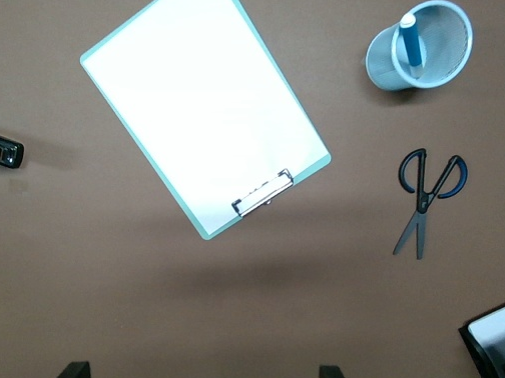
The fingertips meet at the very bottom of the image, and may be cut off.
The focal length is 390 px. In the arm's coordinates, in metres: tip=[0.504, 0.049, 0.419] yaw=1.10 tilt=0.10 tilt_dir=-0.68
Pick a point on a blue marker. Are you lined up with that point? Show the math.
Blue marker: at (408, 22)
Where the gripper would land: (229, 212)
Gap right in the image ≈ 0.195 m
Gap up in the image ≈ 0.221 m
Image right, in the arm's axes = (cos(yaw), sin(yaw)) = (cos(1.10), sin(1.10)) = (0.454, 0.891)
Image up, in the arm's axes = (-sin(yaw), cos(yaw)) = (-0.891, 0.454)
Move = gap right × image right + gap up × image up = 0.195 × (0.454, 0.891) + 0.221 × (-0.891, 0.454) = (-0.108, 0.274) m
Target = tip + move = (0.504, 0.049) + (-0.108, 0.274) = (0.396, 0.323) m
Length of the move = √((-0.108)² + 0.274²) = 0.295 m
Lined up (within 0.02 m)? 0.295 ≥ 0.02, so no
